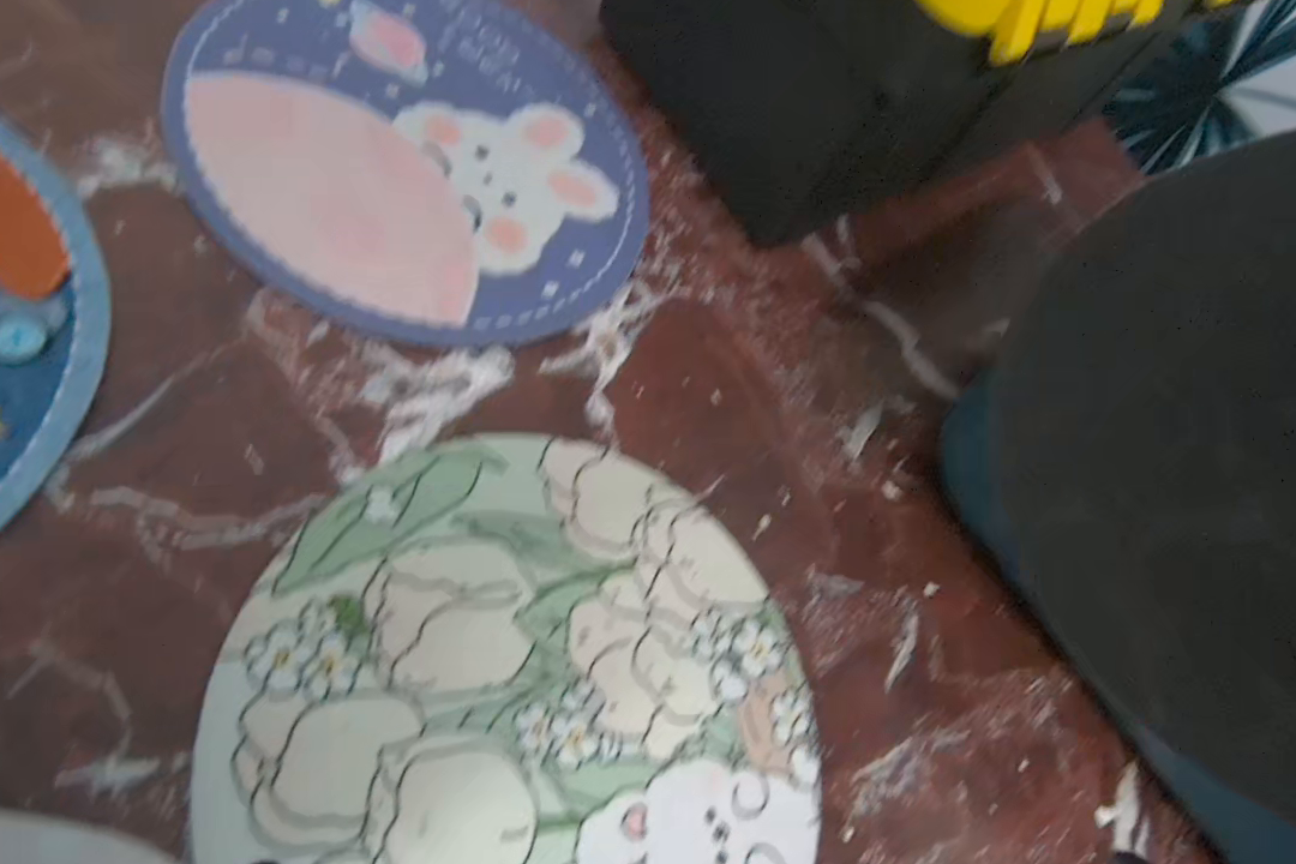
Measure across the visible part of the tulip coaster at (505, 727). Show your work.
True size ≈ 17.6 cm
Opposite edges: (192, 795), (817, 795)
Size in the image = 817 - 192 = 625 px
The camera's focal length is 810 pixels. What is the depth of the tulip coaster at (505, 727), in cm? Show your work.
Depth = focal length · true size / size in the image = 810 · 17.6 / 625 = 22.8 cm
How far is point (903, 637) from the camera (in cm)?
30.3
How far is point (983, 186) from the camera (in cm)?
47.0
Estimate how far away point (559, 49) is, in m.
0.36
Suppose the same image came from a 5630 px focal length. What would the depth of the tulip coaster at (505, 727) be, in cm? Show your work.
Depth = focal length · true size / size in the image = 5630 · 17.6 / 625 = 158.5 cm
